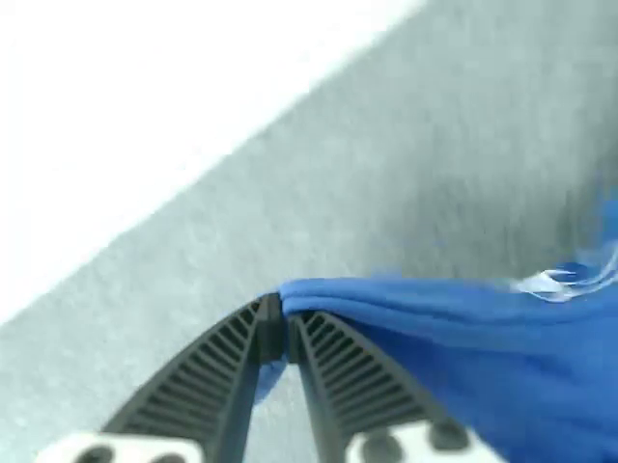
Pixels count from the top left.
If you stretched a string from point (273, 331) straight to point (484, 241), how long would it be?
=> Straight line: 26.9 cm.
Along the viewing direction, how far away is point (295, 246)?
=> Roughly 39.9 cm from the viewpoint.
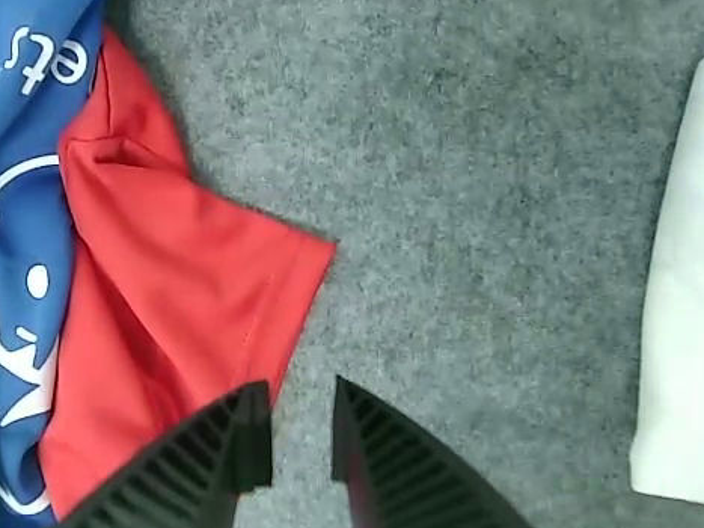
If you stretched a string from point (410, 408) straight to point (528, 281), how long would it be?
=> Straight line: 6.3 cm.
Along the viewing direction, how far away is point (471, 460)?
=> Roughly 25.6 cm from the viewpoint.
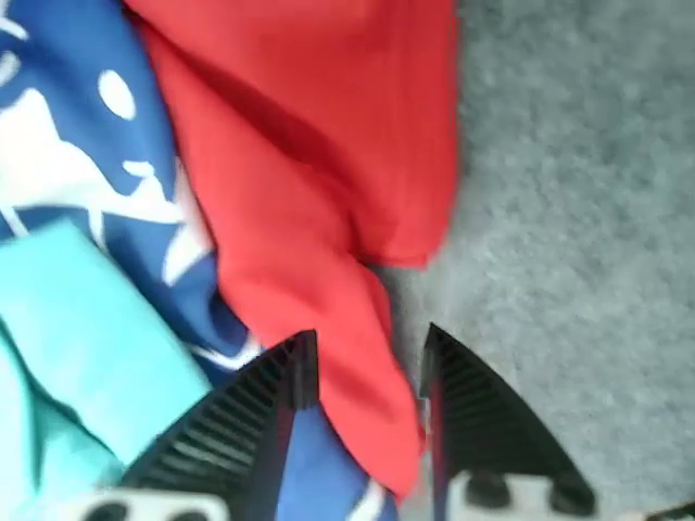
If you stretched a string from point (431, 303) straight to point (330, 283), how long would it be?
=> Straight line: 5.1 cm.
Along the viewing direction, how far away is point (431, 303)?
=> Roughly 16.8 cm from the viewpoint.
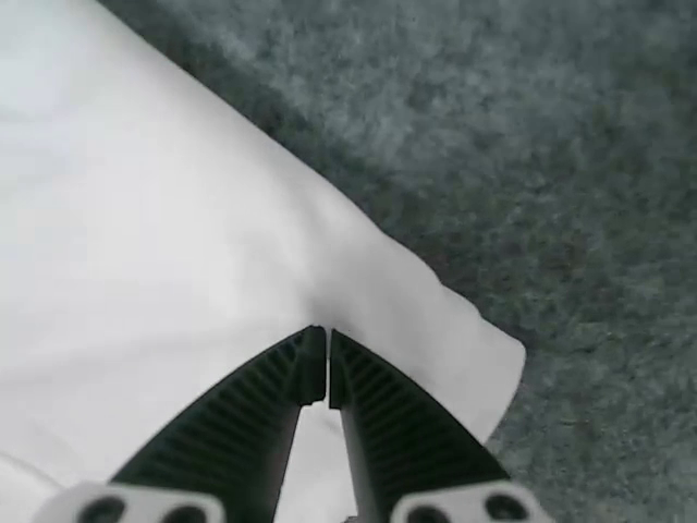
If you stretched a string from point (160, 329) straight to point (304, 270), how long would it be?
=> Straight line: 4.5 cm.
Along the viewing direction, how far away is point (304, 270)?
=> Roughly 12.7 cm from the viewpoint.
